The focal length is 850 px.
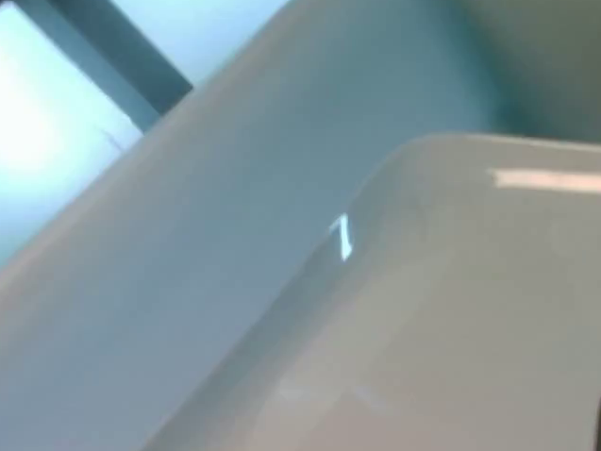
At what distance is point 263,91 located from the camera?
1.283 feet

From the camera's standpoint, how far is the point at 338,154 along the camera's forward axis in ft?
1.348

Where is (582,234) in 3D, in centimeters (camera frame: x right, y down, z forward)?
(9.1, 0.3, 27.0)

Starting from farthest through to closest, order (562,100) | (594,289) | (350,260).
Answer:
1. (562,100)
2. (350,260)
3. (594,289)

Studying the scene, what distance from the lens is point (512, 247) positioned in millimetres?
288

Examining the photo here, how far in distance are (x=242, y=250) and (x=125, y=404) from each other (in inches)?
3.26

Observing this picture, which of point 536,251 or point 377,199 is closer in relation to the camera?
point 536,251

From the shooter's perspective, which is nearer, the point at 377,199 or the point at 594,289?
the point at 594,289

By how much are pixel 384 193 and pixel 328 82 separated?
0.074 metres

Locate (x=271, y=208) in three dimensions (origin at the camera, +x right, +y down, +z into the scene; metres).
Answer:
(-0.013, -0.008, 0.399)

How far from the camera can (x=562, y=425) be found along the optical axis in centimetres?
22.5

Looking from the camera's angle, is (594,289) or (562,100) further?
(562,100)

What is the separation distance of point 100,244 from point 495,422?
0.630 feet

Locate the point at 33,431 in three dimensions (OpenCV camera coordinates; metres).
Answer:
(-0.107, 0.084, 0.365)

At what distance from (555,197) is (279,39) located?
15.9 centimetres

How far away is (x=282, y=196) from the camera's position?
401mm

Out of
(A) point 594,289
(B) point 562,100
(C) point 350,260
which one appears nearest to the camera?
(A) point 594,289

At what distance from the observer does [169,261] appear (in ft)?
1.249

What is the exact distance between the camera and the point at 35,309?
14.12 inches

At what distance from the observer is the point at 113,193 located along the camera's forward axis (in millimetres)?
366

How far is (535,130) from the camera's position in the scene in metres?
0.447

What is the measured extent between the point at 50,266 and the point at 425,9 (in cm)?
21.0

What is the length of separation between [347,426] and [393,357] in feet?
0.093
